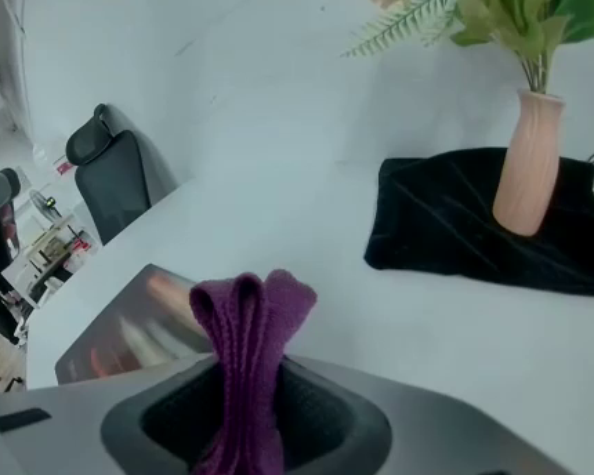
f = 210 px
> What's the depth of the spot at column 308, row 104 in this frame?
33.1 centimeters
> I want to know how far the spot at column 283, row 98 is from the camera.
33.9 centimeters
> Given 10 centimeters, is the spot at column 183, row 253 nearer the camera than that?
no
